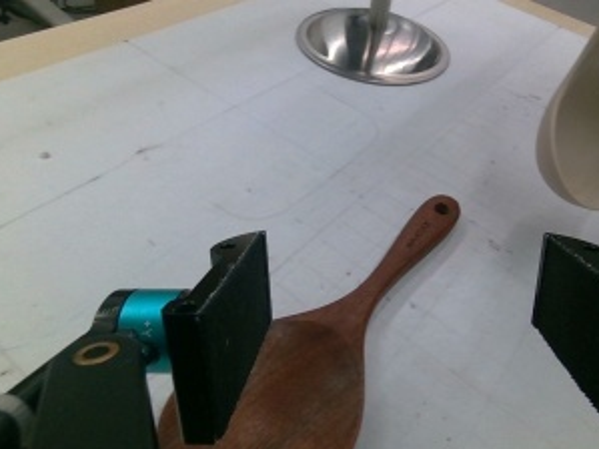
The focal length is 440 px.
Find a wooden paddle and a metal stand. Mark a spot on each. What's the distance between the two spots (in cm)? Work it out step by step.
Wooden paddle: pixel (287, 441), depth ≈ 17.2 cm
Metal stand: pixel (365, 45), depth ≈ 39.9 cm
Offset across the image ≈ 26.2 cm
Depth offset = 39.9 - 17.2 = 22.7 cm
Distance = sqrt(offset across the image^2 + depth offset^2) = sqrt(26.2^2 + 22.7^2) = 34.7 cm
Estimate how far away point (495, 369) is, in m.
0.216
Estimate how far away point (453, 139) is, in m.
0.338
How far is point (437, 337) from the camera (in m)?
0.223
